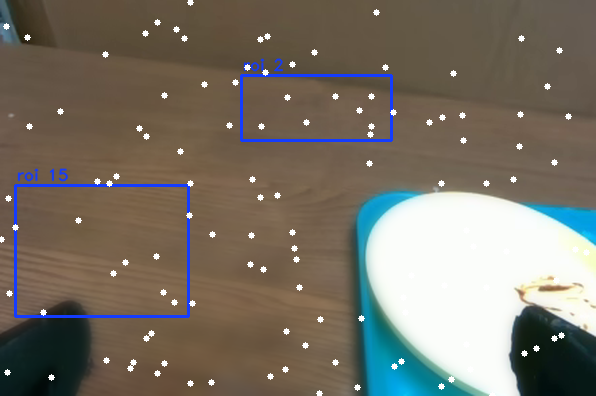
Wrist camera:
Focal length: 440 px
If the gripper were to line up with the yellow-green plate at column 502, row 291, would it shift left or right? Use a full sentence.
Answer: In this image, the yellow-green plate at column 502, row 291 sits on the gripper's right.
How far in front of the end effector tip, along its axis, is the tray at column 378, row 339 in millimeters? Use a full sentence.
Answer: Only counting the approach direction, the tray at column 378, row 339 is forward of the fingertip plane by 130 mm.
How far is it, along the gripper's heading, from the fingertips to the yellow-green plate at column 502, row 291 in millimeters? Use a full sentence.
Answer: The approach-axis offset between the TCP and the yellow-green plate at column 502, row 291 is 172 mm.
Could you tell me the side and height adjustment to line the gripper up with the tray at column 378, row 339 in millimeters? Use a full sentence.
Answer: To point right at the tray at column 378, row 339, I need to shift 49 mm to the right and 145 mm down.
